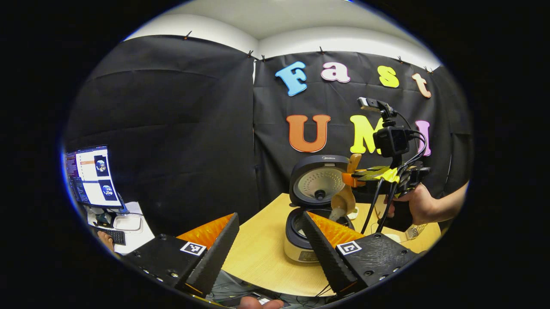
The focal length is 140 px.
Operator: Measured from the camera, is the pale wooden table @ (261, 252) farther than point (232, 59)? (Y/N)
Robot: N.
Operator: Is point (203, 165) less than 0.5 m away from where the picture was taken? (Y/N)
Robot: N.
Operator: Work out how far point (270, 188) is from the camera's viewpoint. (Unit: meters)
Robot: About 0.987 m.
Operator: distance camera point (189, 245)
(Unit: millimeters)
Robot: About 62 mm.
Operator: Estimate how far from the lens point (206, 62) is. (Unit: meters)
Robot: About 0.584 m.
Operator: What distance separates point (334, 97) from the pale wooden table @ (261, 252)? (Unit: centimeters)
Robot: About 100.2 cm.
